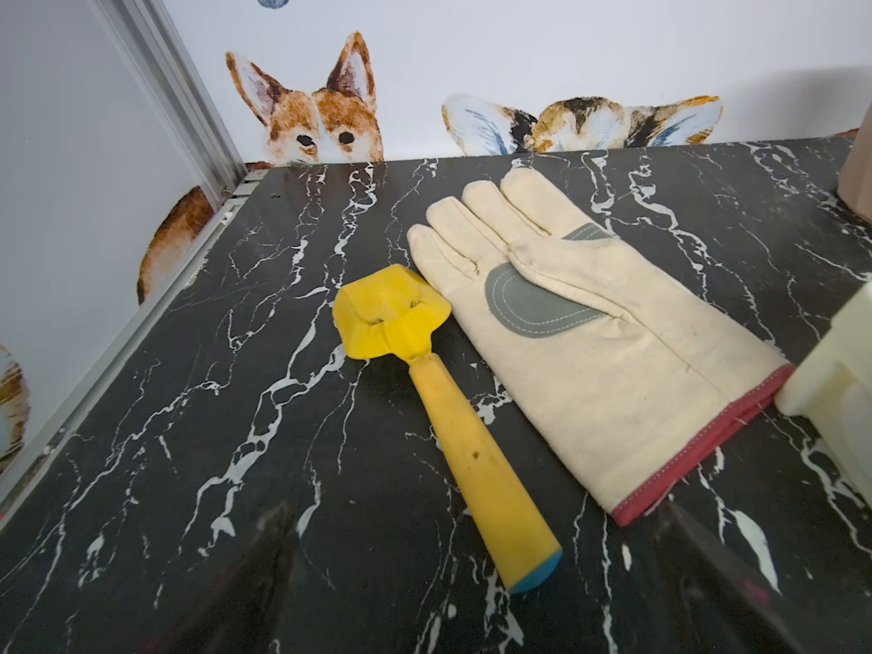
i need the depth for the glove
1. 203mm
2. 436mm
1. 203mm
In the real world, how long is the glove?
1. 242mm
2. 115mm
3. 80mm
4. 167mm
1. 242mm
